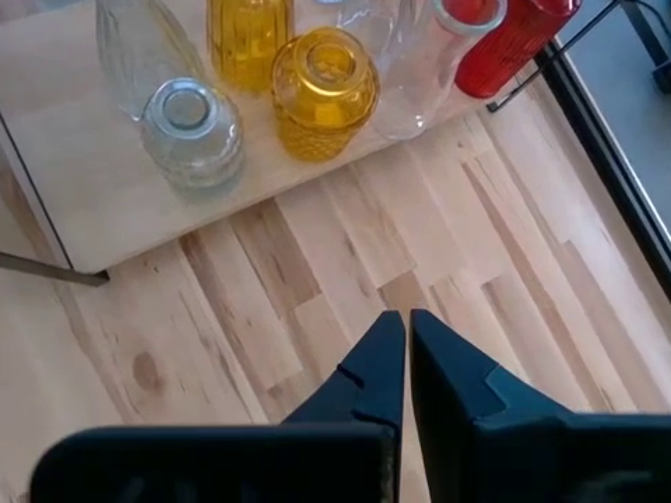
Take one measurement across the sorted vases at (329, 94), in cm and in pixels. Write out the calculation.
Real size ≈ 6.9 cm
Opposite edges: (271, 94), (378, 94)
Size in pixels = 378 - 271 = 107 px
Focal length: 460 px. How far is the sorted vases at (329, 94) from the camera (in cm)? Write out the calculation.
Depth = focal length · real size / size in pixels = 460 · 6.9 / 107 = 29.7 cm
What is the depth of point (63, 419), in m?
0.34
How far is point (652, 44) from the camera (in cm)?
168.6
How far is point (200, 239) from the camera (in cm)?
38.2
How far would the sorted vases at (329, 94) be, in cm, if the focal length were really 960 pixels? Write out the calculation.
Depth = focal length · real size / size in pixels = 960 · 6.9 / 107 = 61.9 cm
